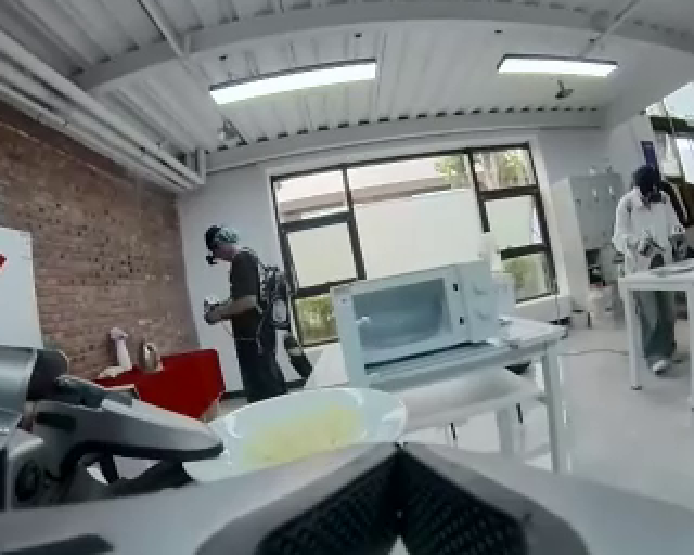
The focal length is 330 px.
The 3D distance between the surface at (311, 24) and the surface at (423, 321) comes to 1.77 metres.
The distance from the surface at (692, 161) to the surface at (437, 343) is 5.67 metres.
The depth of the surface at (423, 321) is 0.88 metres.
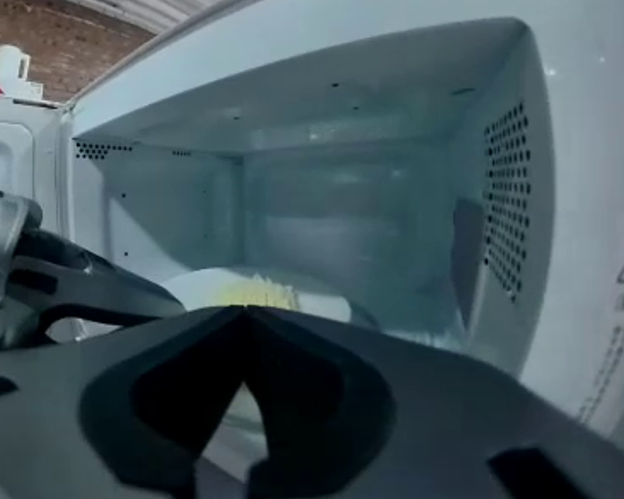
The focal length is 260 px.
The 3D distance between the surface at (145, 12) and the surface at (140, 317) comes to 2.31 metres.
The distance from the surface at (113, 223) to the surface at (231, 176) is 0.17 metres.
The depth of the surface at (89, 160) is 0.15 metres.
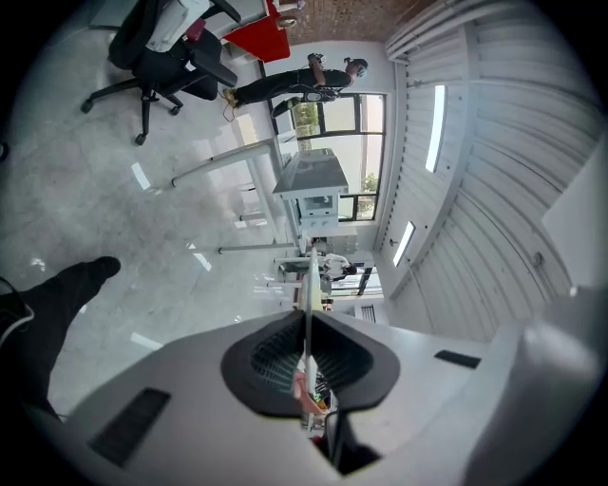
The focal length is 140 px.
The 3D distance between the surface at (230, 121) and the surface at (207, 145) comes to 0.53 metres.
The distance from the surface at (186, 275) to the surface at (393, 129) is 3.73 metres.
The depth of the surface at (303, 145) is 2.76 metres.
